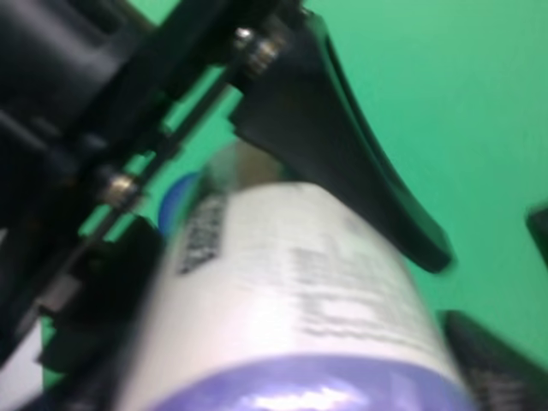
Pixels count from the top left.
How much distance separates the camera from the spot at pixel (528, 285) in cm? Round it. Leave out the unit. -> 41
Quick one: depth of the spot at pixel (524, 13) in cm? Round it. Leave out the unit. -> 39
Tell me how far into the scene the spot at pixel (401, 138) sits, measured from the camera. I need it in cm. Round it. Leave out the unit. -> 41
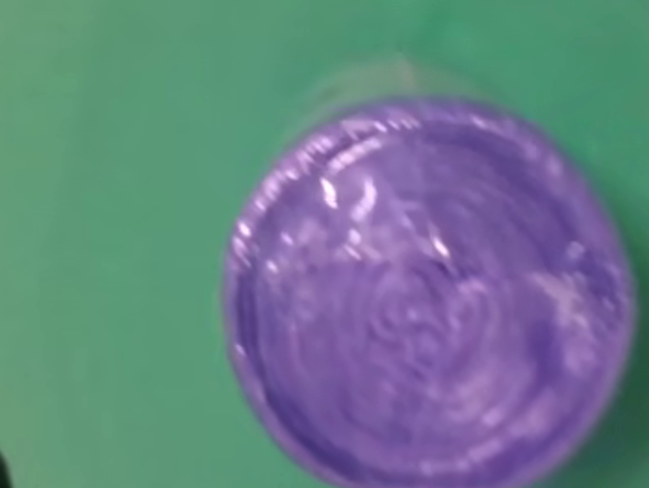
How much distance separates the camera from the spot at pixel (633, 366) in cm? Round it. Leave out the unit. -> 30
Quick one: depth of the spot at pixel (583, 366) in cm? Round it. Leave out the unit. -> 18
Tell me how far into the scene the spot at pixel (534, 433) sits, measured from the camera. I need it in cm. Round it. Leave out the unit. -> 18
